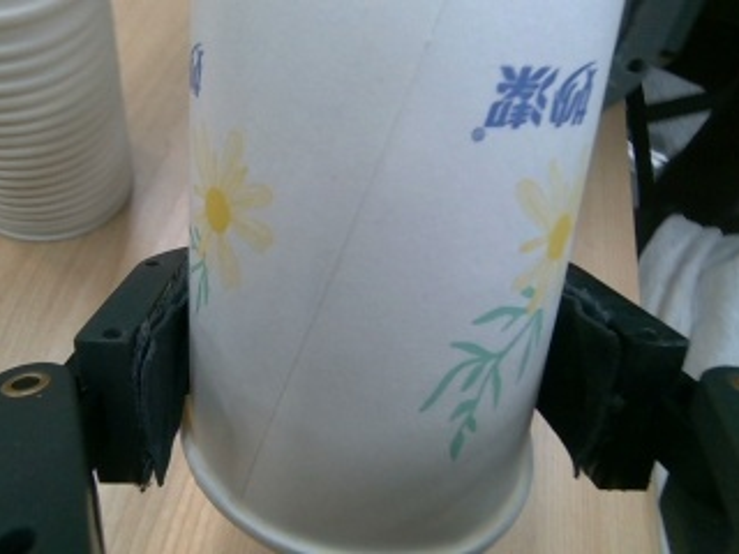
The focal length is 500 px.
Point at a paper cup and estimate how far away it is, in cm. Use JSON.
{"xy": [396, 116], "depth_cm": 5.6}
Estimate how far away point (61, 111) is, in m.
0.159
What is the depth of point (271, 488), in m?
0.076
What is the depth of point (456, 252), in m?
0.061
